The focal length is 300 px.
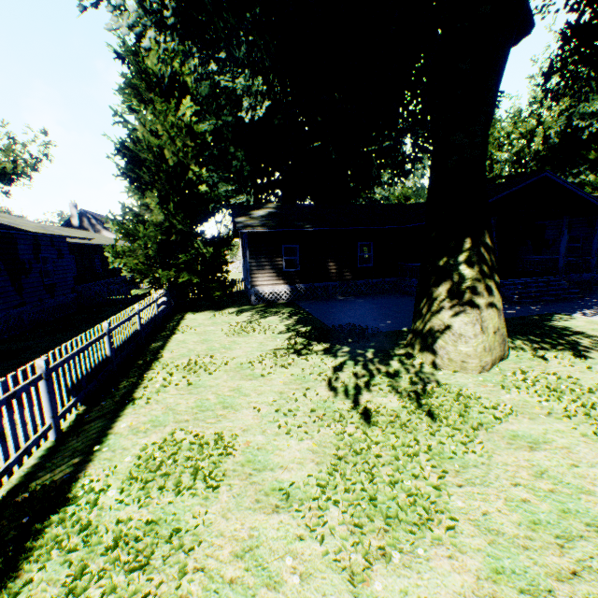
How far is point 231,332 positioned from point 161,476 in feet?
25.3

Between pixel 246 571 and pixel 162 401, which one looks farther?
pixel 162 401

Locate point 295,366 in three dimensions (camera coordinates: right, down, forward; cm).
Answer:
(-9, 188, 830)

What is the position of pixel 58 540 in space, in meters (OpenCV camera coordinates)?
(-2.73, 2.74, 3.39)

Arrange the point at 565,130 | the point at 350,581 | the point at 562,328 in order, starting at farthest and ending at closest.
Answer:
the point at 565,130, the point at 562,328, the point at 350,581

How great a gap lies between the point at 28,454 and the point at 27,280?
13645 millimetres

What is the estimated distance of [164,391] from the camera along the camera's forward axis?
7094mm

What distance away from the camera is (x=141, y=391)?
7.20 metres

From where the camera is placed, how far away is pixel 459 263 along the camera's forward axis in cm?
781

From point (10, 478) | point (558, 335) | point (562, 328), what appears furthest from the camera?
point (562, 328)

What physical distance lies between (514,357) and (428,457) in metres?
5.62

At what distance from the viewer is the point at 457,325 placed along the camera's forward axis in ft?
25.0

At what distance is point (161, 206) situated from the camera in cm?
1584

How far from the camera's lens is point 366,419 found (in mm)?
5613

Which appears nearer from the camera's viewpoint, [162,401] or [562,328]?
[162,401]

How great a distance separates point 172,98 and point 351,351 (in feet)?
49.4

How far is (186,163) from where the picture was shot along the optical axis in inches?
601

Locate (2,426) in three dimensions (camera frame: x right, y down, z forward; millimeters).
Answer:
(-4236, 1821, 4270)

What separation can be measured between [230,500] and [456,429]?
384cm

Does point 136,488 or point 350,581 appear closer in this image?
point 350,581

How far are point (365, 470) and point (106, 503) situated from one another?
3.52 metres

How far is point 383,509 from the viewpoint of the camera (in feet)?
12.0

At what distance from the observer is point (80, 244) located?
76.2 feet
